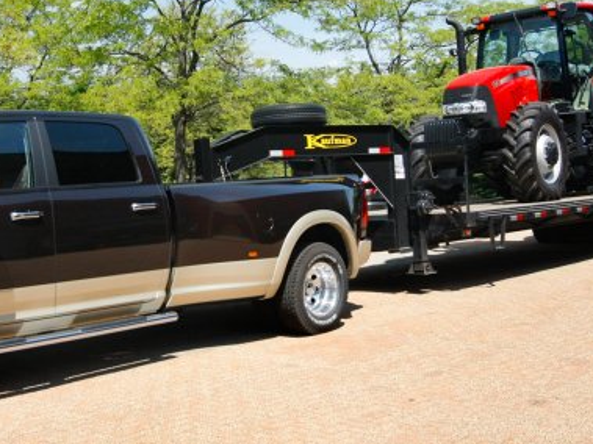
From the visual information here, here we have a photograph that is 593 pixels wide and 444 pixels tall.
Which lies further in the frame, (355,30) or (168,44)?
(355,30)

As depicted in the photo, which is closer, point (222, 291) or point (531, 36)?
point (222, 291)

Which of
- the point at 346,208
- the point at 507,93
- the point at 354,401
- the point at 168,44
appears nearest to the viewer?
the point at 354,401

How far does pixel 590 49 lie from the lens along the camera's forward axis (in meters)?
14.2

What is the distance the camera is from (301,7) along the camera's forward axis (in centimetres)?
2311

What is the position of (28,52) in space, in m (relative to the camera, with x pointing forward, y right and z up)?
(18.27, -5.39, 3.41)

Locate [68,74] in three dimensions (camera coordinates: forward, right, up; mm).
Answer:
(21672, -5430, 3508)

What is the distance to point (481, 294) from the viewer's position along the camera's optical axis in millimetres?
10901

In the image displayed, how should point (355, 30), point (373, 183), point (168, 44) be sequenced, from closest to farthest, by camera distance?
point (373, 183), point (168, 44), point (355, 30)

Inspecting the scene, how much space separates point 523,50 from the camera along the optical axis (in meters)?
13.9

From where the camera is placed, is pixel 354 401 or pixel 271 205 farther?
pixel 271 205

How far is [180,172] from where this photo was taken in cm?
2344

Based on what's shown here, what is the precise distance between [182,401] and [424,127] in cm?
628

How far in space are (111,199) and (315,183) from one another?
2.54 metres

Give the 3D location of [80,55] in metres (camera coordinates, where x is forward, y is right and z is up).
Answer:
(21.36, -5.06, 3.90)

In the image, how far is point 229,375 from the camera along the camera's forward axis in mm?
6955

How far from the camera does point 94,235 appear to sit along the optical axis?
260 inches

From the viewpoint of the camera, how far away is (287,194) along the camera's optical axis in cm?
823

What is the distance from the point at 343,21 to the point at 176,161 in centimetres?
725

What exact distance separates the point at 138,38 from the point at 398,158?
42.8 feet

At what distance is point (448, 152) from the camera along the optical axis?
11.4m

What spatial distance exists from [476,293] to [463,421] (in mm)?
5486

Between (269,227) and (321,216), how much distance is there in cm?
71
